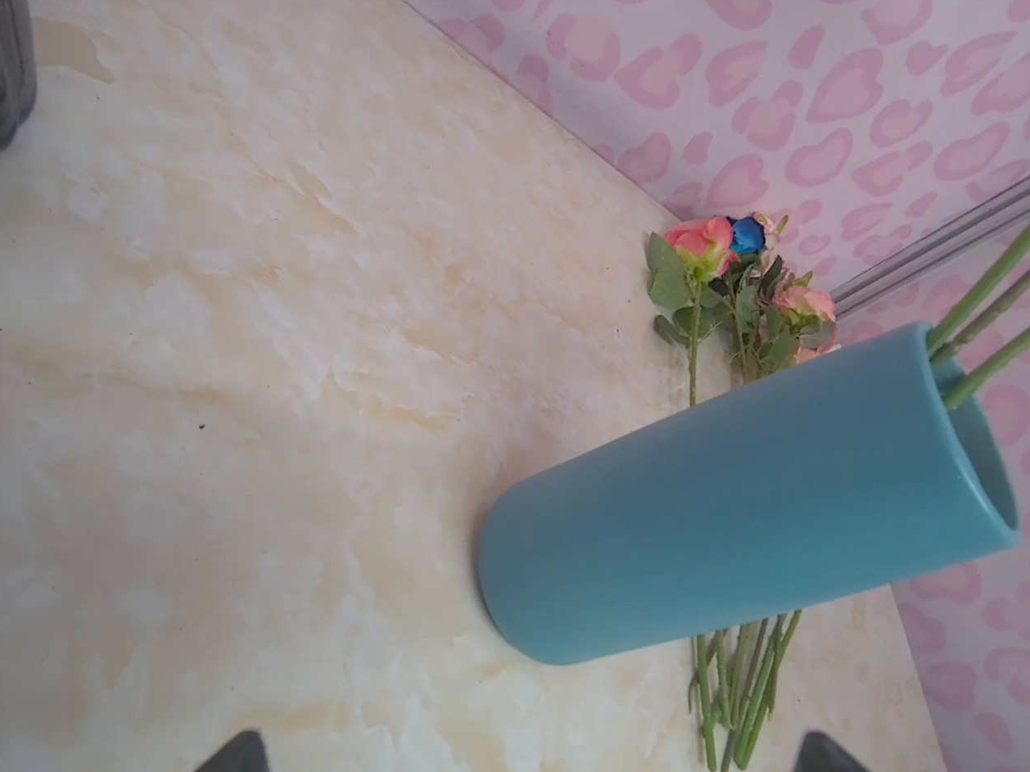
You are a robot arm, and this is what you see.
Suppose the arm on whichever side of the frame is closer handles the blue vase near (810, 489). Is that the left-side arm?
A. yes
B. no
B

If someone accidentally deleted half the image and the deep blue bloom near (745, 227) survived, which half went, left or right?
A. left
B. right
A

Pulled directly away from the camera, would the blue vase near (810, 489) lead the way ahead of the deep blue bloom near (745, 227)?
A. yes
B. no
B

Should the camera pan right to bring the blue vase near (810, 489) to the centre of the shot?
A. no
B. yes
B

